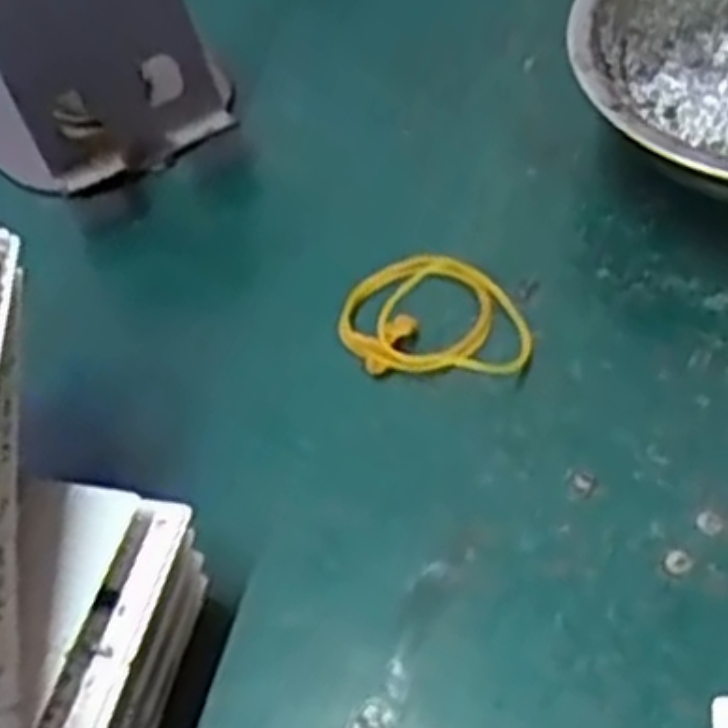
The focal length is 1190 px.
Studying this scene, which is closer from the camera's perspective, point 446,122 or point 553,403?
point 553,403

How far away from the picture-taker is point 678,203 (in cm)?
36.5

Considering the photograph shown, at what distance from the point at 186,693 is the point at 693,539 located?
0.131 metres

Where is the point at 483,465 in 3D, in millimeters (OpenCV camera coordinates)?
(33, 27, 318)

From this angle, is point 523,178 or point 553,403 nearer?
point 553,403

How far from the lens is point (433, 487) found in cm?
31.4

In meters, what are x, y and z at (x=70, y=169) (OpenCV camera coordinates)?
(-0.089, -0.059, 0.388)

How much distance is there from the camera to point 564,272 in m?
0.357

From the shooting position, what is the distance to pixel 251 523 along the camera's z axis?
31.8cm

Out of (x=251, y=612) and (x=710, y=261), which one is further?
(x=710, y=261)

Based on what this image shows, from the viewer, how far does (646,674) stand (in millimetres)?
273

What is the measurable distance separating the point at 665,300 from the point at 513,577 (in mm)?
102

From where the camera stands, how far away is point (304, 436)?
0.331m

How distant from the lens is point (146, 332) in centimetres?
37.3

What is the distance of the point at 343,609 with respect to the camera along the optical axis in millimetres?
295

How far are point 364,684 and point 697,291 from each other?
15.2 centimetres

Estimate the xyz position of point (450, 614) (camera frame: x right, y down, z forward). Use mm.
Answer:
(21, 62, 289)

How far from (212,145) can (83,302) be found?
6.9 cm

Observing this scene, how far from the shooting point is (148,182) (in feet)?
1.320

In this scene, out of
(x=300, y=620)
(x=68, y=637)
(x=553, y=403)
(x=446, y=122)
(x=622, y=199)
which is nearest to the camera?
(x=68, y=637)

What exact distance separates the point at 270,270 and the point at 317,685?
146mm

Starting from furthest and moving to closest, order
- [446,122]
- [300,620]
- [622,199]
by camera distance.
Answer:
[446,122] → [622,199] → [300,620]

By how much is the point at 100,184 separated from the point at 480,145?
0.123 m
